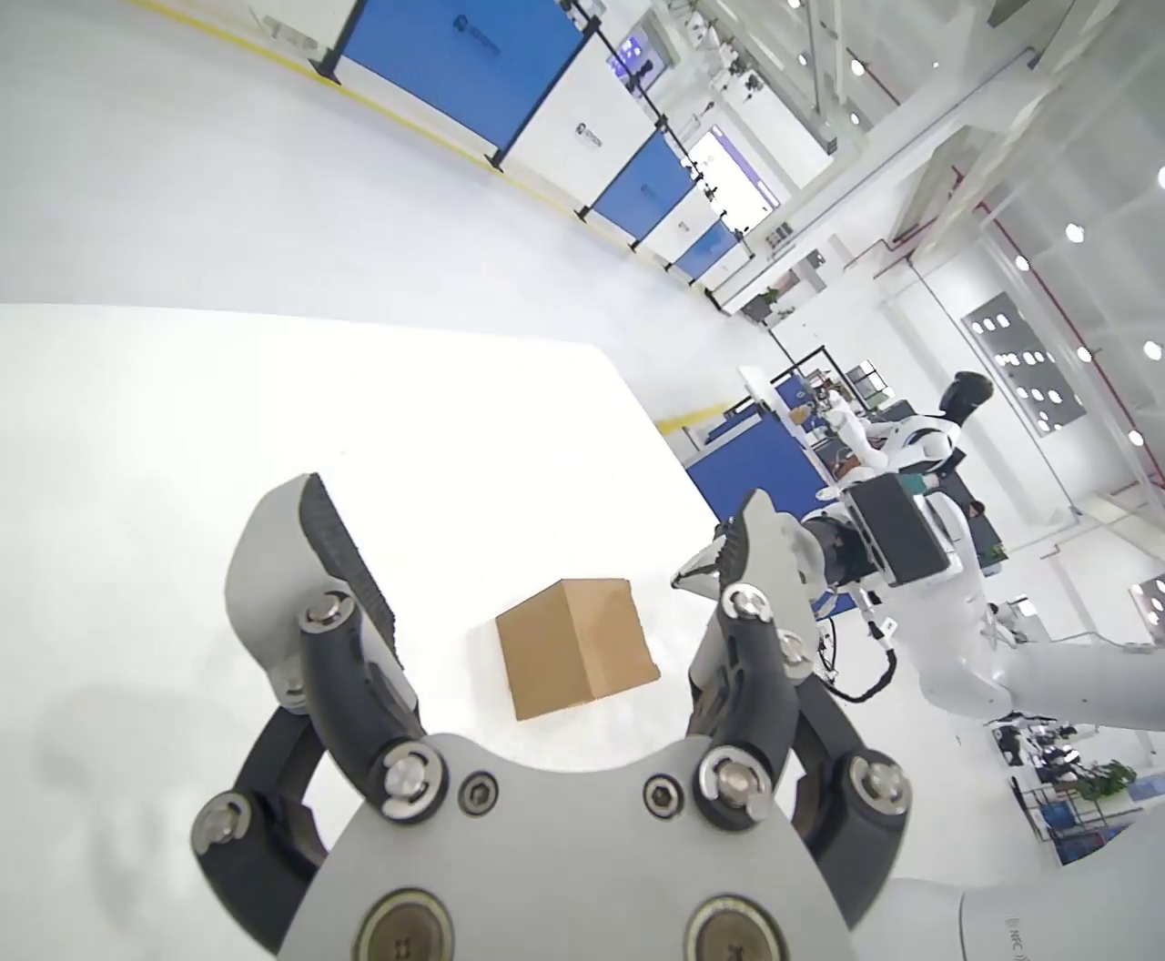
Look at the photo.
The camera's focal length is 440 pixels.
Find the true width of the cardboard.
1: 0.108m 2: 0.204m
1
